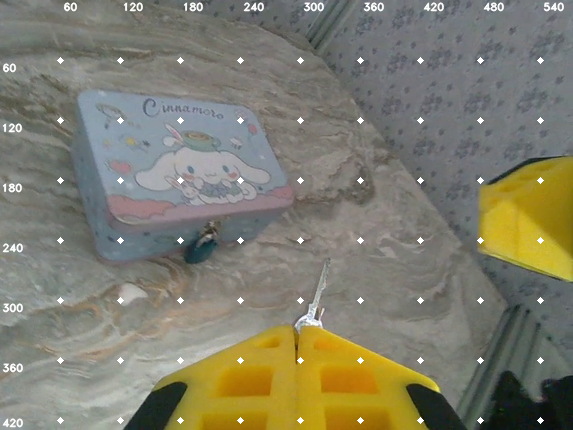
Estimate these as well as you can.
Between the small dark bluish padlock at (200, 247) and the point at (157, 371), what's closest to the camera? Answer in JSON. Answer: {"estimate": "point at (157, 371)"}
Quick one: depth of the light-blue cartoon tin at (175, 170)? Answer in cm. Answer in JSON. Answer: {"estimate_cm": 28.8}
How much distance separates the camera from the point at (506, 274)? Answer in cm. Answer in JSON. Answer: {"estimate_cm": 69.4}
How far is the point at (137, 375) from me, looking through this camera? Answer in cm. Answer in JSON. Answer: {"estimate_cm": 26.1}
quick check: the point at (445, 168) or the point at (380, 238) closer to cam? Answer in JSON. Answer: {"estimate": "point at (380, 238)"}
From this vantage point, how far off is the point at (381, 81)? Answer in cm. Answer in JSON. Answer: {"estimate_cm": 77.1}
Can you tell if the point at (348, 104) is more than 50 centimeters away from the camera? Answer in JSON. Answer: {"estimate": true}
